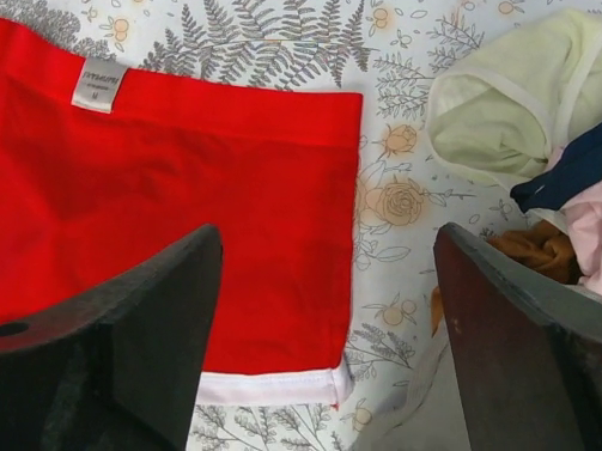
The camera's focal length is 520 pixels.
Question: To open up the sideways distance to the underwear located at <20, 193>, should the arm shift left or right as seen by the wrist camera?
Answer: Right.

Question: Viewed in portrait after a clockwise quarter-turn, does the white label located at <102, 74> lie toward the top or bottom?
Answer: Top.

Question: Zoomed in at the top of this image and scrolling down, which of the underwear located at <20, 193> or the white label located at <102, 74> comes into view first?
Answer: The white label.

